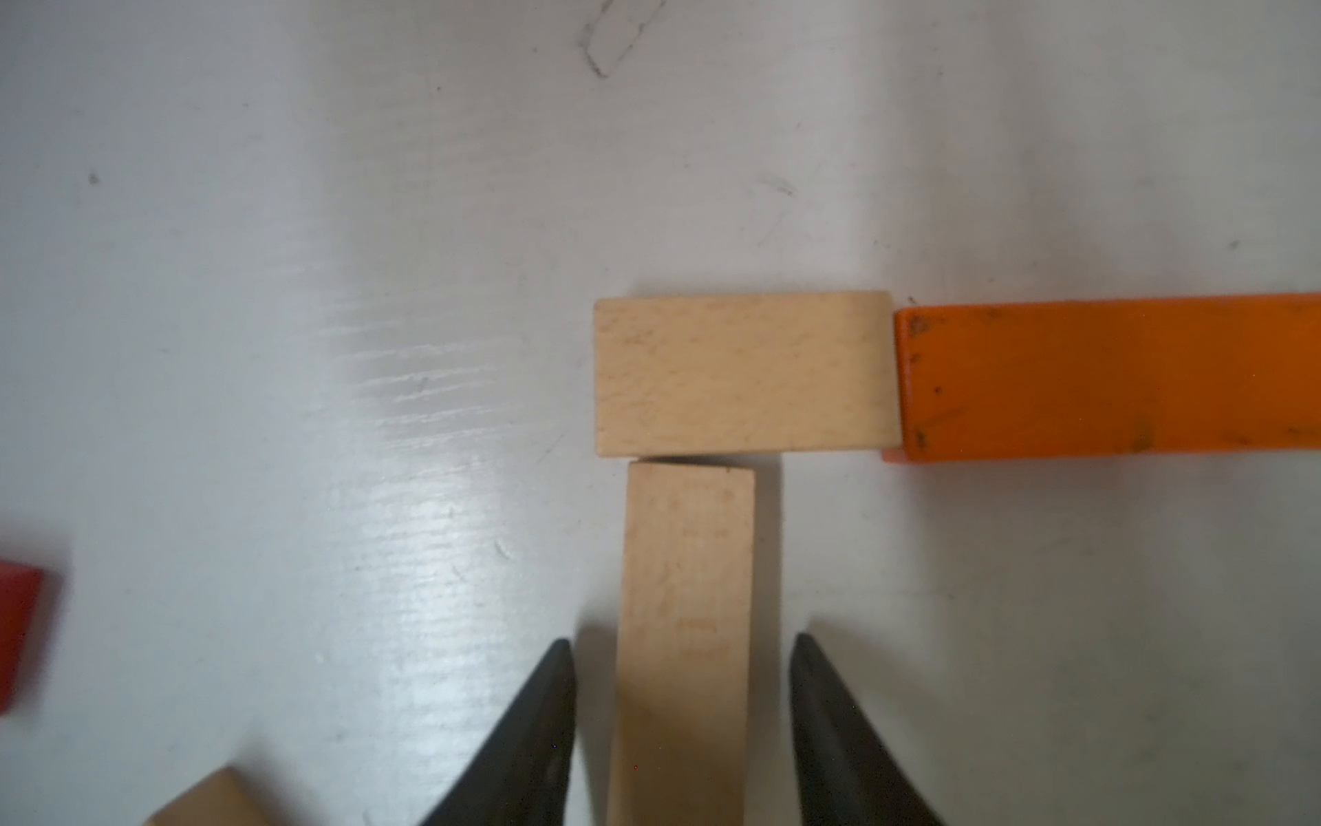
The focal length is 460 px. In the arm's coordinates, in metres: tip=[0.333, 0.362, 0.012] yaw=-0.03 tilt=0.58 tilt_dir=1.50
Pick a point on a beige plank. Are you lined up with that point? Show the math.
Beige plank: pixel (687, 556)
Going straight down, the gripper lands at: (670, 670)
Gap right in the picture ≈ 0.003 m
Gap up in the picture ≈ 0.023 m
Picture right, in the arm's axes = (cos(yaw), sin(yaw)) = (cos(-0.03), sin(-0.03)) = (1.000, -0.030)
Picture up, in the arm's axes = (-sin(yaw), cos(yaw)) = (0.030, 1.000)
Move = gap right × picture right + gap up × picture up = 0.003 × (1.000, -0.030) + 0.023 × (0.030, 1.000) = (0.004, 0.023) m
Target = tip + move = (0.333, 0.362) + (0.004, 0.023) = (0.337, 0.385) m
Distance to move = √(0.004² + 0.023²) = 0.023 m
Lined up (within 0.02 m)? 0.023 ≥ 0.02, so no
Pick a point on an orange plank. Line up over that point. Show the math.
Orange plank: pixel (1100, 378)
Going straight down, the gripper lands at: (670, 670)
Gap right in the picture ≈ 0.083 m
Gap up in the picture ≈ 0.056 m
Picture right, in the arm's axes = (cos(yaw), sin(yaw)) = (cos(-0.03), sin(-0.03)) = (1.000, -0.030)
Picture up, in the arm's axes = (-sin(yaw), cos(yaw)) = (0.030, 1.000)
Move = gap right × picture right + gap up × picture up = 0.083 × (1.000, -0.030) + 0.056 × (0.030, 1.000) = (0.085, 0.054) m
Target = tip + move = (0.333, 0.362) + (0.085, 0.054) = (0.418, 0.416) m
Distance to move = √(0.085² + 0.054²) = 0.101 m
Lined up before moving (within 0.02 m)? 0.101 ≥ 0.02, so no
